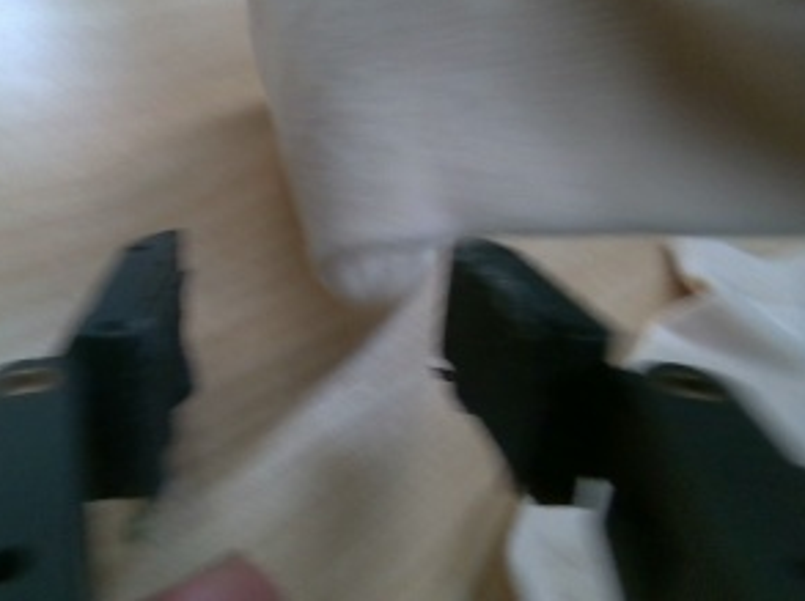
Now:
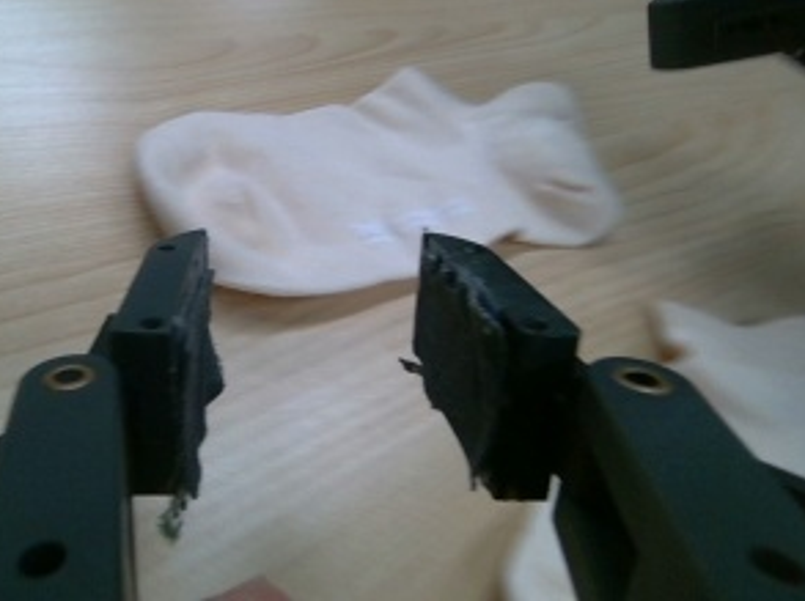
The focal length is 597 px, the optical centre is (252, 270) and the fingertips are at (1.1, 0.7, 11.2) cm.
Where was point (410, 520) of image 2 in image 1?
[402, 491]
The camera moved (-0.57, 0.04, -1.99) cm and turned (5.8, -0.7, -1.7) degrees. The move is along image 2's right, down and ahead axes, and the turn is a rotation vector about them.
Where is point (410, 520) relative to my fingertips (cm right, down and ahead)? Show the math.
Match in image 1: (402, 491)
Lens distortion: small
With the camera's turn undone = (402, 491) rotated by (-5.8, 0.7, 1.7) degrees = (409, 568)
Disparity in y = 568 − 520 = 48 px
Pixels from centre = 568 − 270 = 298 px
Depth = (focal length × move down − pixels from centre × move ahead) / disparity = (597 × 0.04 − 298 × (-1.99)) / 48 = (23.88 − (-593.02)) / 48 = 616.9 / 48 = 12.9 cm
Right of the camera = (x − centre x) × depth / focal length = (410 − 252) × 12.9 / 597 = 3.4 cm
Down from the camera = (y − centre y) × depth / focal length = (520 − 270) × 12.9 / 597 = 5.4 cm
From the fingertips = (right, down, depth) − fingertips = (3.4, 5.4, 12.9) − (1.1, 0.7, 11.2) = (2.3, 4.7, 1.7) cm
If I closed now, would that point be between the fingertips? no
